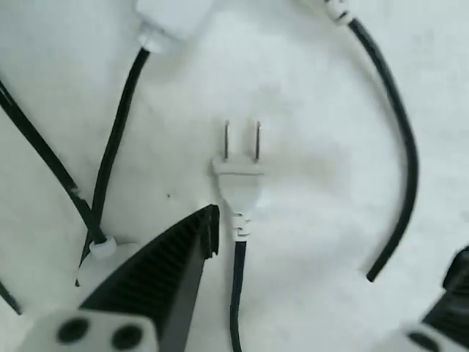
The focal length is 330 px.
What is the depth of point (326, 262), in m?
0.165
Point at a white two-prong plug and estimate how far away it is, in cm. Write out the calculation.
Location: (239, 172)
Edges: (218, 182), (261, 180)
Apparent span = √((261 - 218)² + (182 - 180)²) = 43 px
Physical span ≈ 2.0 cm
Depth = focal length · physical span / apparent span = 330 · 2.0 / 43 = 15.3 cm
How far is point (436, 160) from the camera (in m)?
0.138
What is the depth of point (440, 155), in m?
0.136
